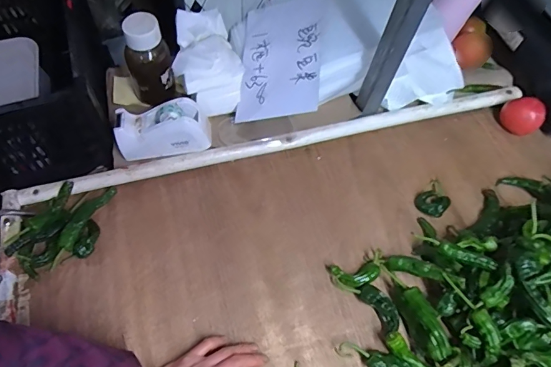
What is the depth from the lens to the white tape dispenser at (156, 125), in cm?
62.8
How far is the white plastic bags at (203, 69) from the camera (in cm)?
66.9
